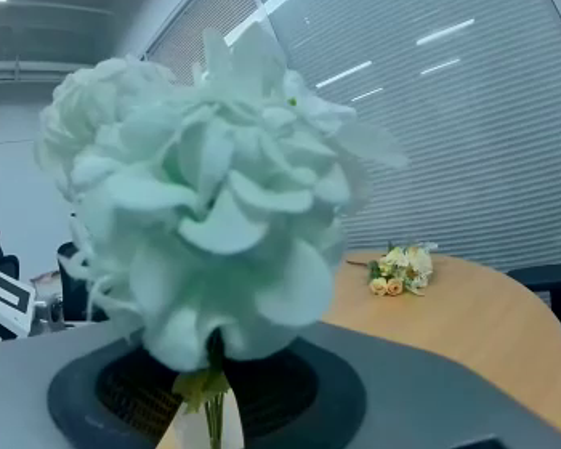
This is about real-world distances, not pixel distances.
The Euclidean distance from the point at [409, 28] to the point at [375, 69] measures 20.2 centimeters.
Compared with the point at [391, 326], the point at [409, 28] is farther from the lens by 23.3 centimeters.
Checking the point at [29, 196] against the point at [411, 53], the farther from the camera turns out to be the point at [29, 196].
